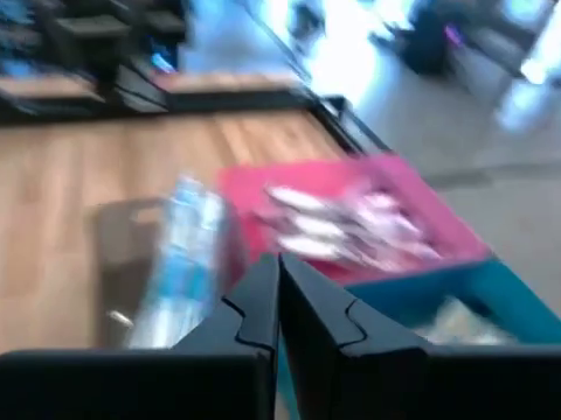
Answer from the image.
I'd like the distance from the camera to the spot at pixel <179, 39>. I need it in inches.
The depth is 15.9 inches.
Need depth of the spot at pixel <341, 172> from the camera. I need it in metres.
Roughly 0.513 metres from the viewpoint.
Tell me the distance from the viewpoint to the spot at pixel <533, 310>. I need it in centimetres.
Roughly 37.4 centimetres.
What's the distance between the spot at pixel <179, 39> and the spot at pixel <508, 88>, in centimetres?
Just about 329.8 centimetres.
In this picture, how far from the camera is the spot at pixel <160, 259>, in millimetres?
About 327 millimetres from the camera.
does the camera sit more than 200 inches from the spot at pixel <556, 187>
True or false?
false
